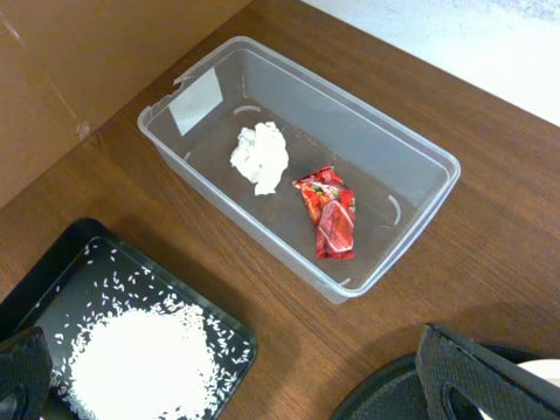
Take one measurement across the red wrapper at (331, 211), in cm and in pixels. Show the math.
Real size: about 11.0 cm
Edge pixels: (318, 170), (346, 258)
Size in pixels = sqrt((346 - 318)^2 + (258 - 170)^2) = 92 px
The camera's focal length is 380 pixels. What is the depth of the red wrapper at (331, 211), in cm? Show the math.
Depth = focal length * real size / size in pixels = 380 * 11.0 / 92 = 45.4 cm
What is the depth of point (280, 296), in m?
0.43
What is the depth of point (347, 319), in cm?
41.2
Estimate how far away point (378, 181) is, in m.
0.48
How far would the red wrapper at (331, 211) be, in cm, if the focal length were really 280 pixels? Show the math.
Depth = focal length * real size / size in pixels = 280 * 11.0 / 92 = 33.5 cm
